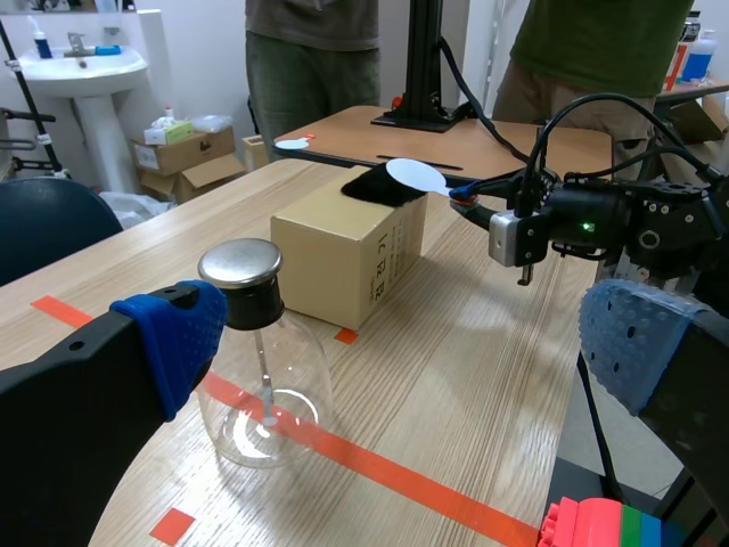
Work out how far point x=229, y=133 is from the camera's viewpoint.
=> 2301 mm
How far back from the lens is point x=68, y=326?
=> 439 mm
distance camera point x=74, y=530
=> 71 mm
